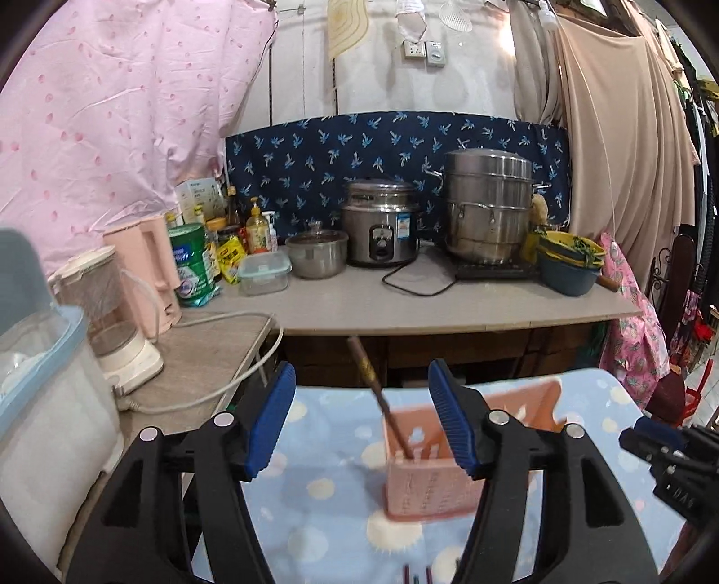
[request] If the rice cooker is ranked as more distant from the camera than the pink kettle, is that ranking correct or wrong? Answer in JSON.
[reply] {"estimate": "correct"}
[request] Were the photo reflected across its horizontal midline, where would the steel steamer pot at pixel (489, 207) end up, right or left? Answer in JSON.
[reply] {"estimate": "right"}
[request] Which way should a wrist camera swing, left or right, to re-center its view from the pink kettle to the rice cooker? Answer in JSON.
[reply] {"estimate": "right"}
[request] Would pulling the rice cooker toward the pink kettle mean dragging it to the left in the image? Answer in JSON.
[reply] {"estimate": "yes"}
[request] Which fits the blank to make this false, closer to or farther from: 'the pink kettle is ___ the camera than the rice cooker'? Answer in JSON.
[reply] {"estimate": "farther from"}
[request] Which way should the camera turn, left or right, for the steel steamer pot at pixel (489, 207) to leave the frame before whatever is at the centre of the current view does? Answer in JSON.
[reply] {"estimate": "left"}
